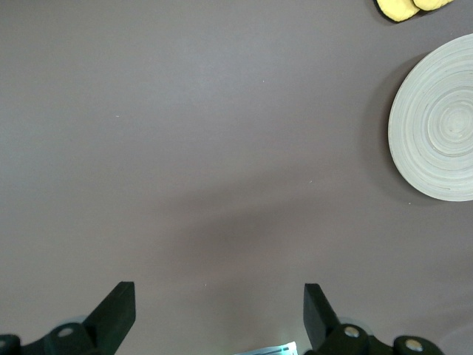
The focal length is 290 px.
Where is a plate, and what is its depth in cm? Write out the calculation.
Pixel: (431, 117)
Edge pixels: (430, 53), (430, 195)
Size in pixels = 195 - 53 = 142 px
True size ≈ 26.5 cm
Depth = focal length × true size / size in pixels = 290 × 26.5 / 142 = 54.1 cm
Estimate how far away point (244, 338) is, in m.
0.645
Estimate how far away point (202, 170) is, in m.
0.559
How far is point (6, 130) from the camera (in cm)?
54.0
